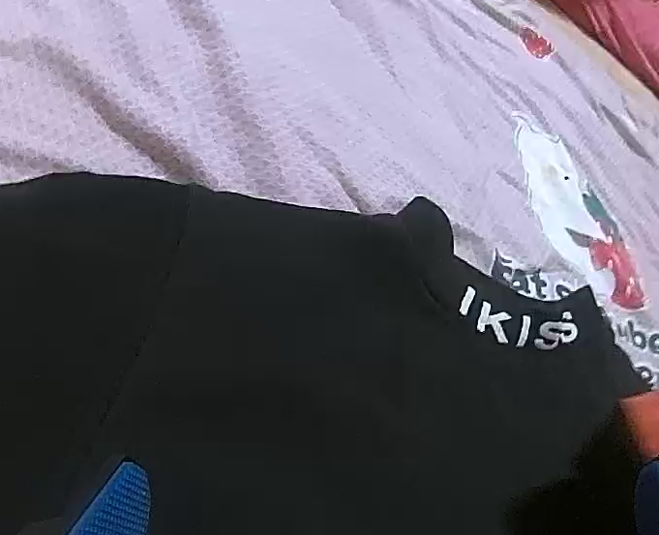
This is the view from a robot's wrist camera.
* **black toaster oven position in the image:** not in the image
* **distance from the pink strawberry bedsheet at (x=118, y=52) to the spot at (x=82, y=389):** 15.1 cm
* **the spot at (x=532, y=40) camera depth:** 56.3 cm
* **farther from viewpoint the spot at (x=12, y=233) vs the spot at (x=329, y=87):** the spot at (x=329, y=87)
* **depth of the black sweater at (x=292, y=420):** 20.3 cm
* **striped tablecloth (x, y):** not visible
